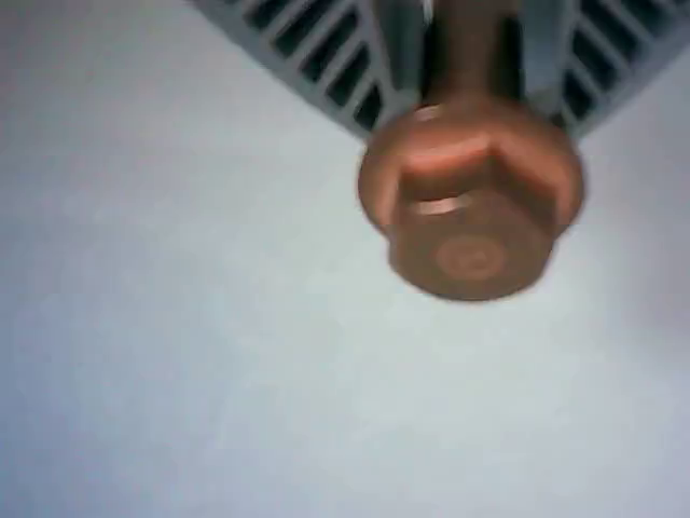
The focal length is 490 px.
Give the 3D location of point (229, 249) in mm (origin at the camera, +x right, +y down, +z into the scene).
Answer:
(-35, -1, 165)

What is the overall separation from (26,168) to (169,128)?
0.042 meters

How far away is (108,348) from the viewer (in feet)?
0.574

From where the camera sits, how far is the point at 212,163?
15.0 centimetres

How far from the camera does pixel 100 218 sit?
15.2 centimetres

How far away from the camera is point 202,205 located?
15.6 centimetres

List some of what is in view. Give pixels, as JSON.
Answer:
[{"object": "bolt", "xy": [469, 205]}]

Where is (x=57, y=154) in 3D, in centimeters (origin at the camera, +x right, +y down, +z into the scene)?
(-7.9, -2.8, 14.1)

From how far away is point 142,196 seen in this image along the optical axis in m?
0.151

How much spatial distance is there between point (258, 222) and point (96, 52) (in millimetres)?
65

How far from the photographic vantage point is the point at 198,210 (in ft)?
0.514

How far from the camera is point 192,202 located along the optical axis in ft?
0.508

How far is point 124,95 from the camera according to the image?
13.6 cm

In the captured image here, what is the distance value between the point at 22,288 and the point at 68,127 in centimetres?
5.7
